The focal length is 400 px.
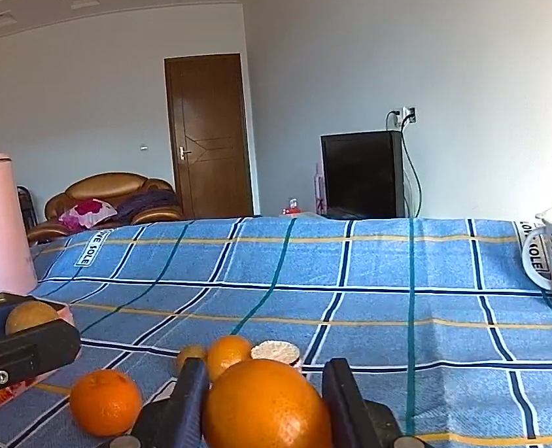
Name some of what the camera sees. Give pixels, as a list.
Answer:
- small kiwi (188,353)
- white-lidded jar (277,352)

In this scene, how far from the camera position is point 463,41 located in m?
1.318

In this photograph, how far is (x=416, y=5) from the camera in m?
1.539

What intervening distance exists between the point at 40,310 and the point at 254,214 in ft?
15.486

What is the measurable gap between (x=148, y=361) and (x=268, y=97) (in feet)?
12.630

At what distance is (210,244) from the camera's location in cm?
53.5

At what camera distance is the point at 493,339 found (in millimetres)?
293

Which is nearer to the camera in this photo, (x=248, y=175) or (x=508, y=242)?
(x=508, y=242)

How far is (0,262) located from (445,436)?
1.882 feet

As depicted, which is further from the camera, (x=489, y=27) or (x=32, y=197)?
(x=32, y=197)

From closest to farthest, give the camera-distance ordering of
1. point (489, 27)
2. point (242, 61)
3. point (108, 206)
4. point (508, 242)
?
point (508, 242)
point (489, 27)
point (108, 206)
point (242, 61)

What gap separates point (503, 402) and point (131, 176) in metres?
4.161

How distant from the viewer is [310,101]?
2899mm

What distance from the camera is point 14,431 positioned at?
0.205m

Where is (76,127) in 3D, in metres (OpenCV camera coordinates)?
(-2.201, -1.127, 4.005)

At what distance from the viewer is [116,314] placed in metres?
0.413

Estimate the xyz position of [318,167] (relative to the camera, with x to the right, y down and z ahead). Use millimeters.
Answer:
(308, -407, 2876)

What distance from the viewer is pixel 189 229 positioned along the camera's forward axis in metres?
0.570
